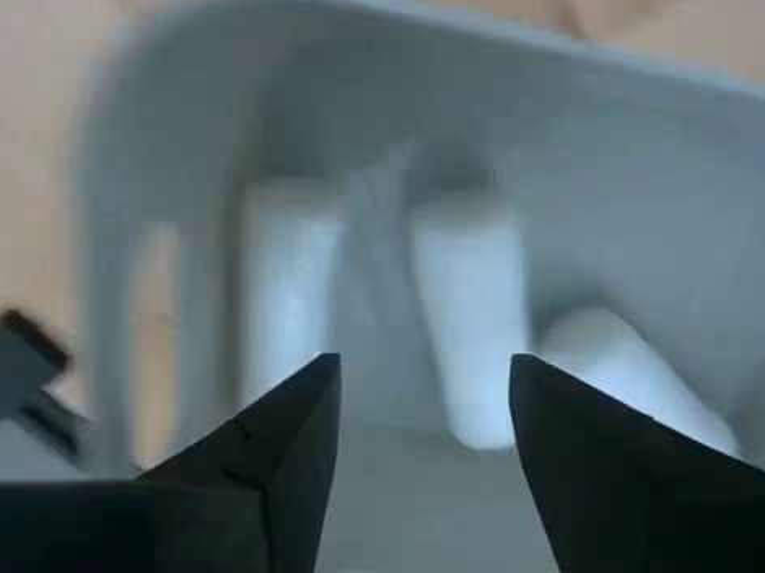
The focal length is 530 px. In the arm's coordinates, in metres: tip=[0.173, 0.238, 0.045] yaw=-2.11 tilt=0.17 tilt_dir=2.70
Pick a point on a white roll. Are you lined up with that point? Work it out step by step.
White roll: at (466, 244)
Spot straight below the gripper: (418, 259)
Gap right in the image ≈ 0.013 m
Gap up in the image ≈ 0.005 m
Image right, in the arm's axes = (cos(yaw), sin(yaw)) = (cos(-2.11), sin(-2.11)) = (-0.513, -0.858)
Image up, in the arm's axes = (-sin(yaw), cos(yaw)) = (0.858, -0.513)
Move = gap right × image right + gap up × image up = 0.013 × (-0.513, -0.858) + 0.005 × (0.858, -0.513) = (-0.002, -0.014) m
Target = tip + move = (0.173, 0.238) + (-0.002, -0.014) = (0.171, 0.224) m
Length of the move = √((-0.002)² + (-0.014)²) = 0.014 m
Lined up (within 0.02 m)? 0.014 < 0.02, so yes
